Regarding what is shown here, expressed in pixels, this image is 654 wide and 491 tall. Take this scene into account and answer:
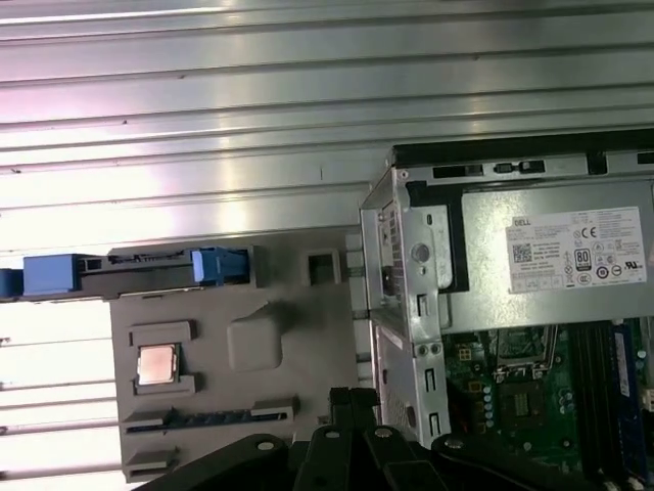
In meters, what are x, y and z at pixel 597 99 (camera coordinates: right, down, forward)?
(0.269, -0.148, 0.396)

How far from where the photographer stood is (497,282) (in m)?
0.22

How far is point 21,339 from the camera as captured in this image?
371mm

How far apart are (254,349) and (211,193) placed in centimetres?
19.8

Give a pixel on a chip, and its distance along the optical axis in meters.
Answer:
(156, 364), 0.355 meters

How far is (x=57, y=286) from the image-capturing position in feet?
0.70

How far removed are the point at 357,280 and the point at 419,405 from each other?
0.599 feet

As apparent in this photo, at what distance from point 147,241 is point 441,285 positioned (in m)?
0.28

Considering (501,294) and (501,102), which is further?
(501,102)

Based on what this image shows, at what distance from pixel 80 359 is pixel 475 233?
1.180 ft

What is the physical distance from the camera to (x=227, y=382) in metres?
0.36

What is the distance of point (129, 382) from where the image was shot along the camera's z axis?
361 millimetres

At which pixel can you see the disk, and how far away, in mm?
(132, 270), 221 mm

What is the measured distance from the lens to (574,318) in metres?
0.22

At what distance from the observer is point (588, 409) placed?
35.7 centimetres

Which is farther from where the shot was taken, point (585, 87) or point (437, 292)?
point (585, 87)

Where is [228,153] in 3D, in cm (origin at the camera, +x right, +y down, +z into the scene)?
(-9.1, -9.1, 38.3)

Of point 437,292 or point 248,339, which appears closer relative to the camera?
point 437,292

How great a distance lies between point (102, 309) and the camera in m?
0.37
